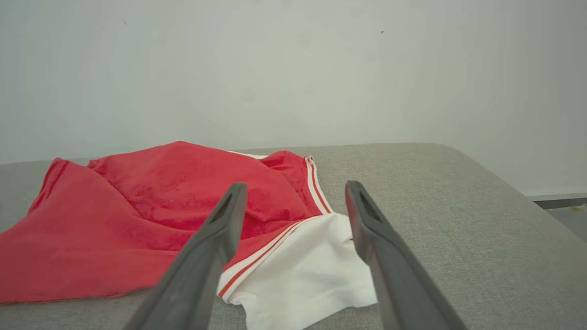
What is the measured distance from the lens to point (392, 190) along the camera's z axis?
1.090ft

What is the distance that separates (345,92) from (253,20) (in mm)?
265

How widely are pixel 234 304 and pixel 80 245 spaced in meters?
0.17

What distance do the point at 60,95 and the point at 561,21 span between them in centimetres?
123.6

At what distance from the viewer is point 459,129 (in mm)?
659

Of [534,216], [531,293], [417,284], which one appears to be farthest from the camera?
[534,216]

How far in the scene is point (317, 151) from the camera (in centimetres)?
47.1

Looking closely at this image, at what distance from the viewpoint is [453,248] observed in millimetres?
239

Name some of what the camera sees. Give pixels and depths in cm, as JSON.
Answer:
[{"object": "garment", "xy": [147, 209], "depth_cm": 30.0}]

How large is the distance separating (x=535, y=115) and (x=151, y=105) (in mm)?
1019

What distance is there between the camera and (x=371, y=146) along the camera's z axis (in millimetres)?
497

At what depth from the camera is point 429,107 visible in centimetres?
63.9

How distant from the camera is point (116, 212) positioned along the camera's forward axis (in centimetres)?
27.4

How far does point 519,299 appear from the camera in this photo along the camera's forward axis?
188mm

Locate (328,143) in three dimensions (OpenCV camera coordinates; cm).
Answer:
(9.7, -6.0, 68.7)

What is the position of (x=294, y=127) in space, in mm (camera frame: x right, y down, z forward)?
(3, -99, 673)

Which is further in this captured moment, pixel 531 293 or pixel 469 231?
pixel 469 231

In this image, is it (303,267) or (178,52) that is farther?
(178,52)
